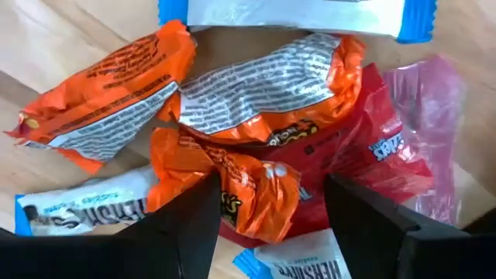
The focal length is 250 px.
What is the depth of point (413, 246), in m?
0.056
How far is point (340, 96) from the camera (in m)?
0.085
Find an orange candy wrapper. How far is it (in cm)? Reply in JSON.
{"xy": [260, 183], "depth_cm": 9.5}
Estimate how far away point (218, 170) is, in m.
0.098
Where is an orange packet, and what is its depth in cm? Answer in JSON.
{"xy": [85, 118], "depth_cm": 8.9}
